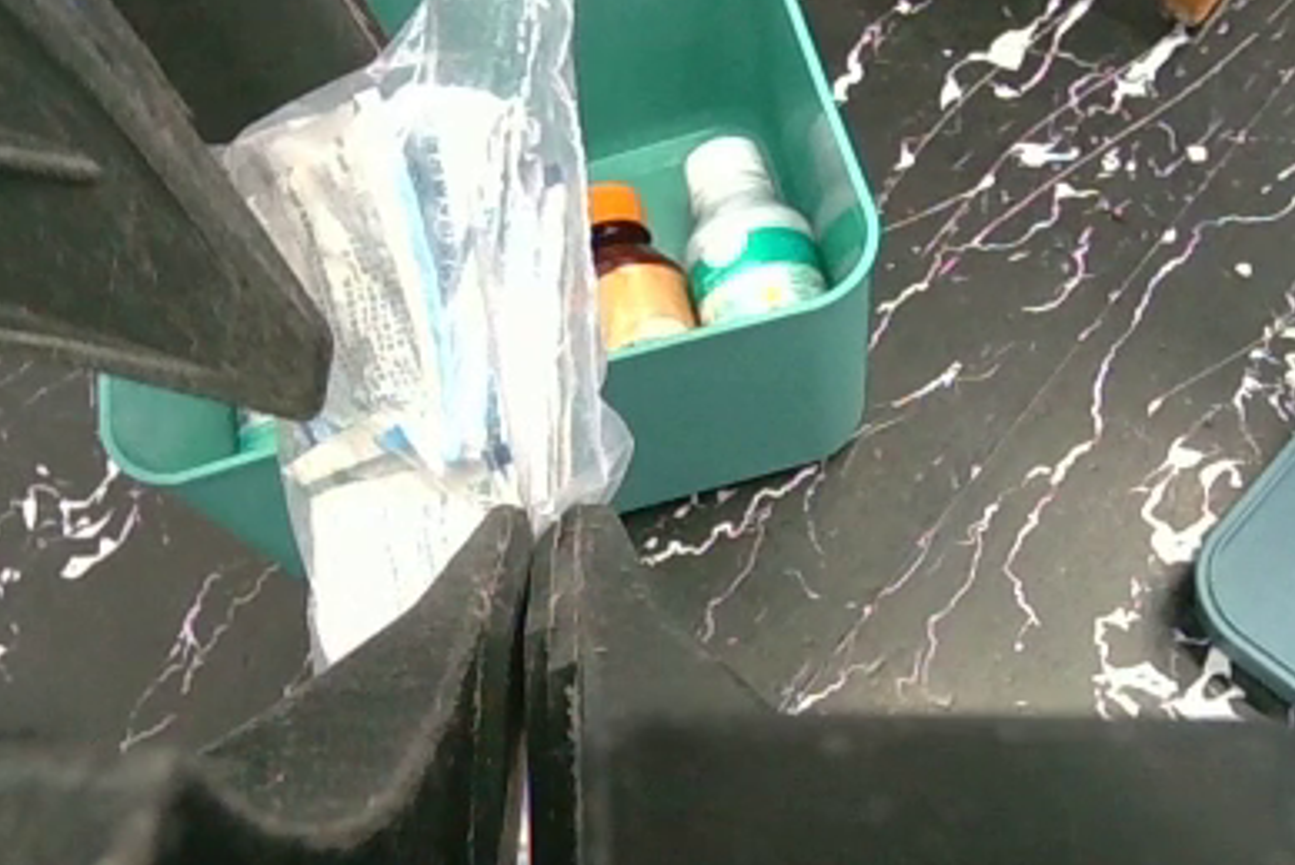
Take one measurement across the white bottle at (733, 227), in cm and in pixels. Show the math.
Actual span ≈ 3.5 cm
Endpoints: (694, 237), (798, 213)
Span in pixels = √((798 − 694)² + (237 − 213)²) = 107 px
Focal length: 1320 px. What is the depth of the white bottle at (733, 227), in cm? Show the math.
Depth = focal length × actual span ÷ span in pixels = 1320 × 3.5 ÷ 107 = 43.2 cm
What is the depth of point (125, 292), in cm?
14.9
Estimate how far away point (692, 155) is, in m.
0.46
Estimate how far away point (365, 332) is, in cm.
14.9
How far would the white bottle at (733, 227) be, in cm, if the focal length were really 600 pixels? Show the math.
Depth = focal length × actual span ÷ span in pixels = 600 × 3.5 ÷ 107 = 19.6 cm
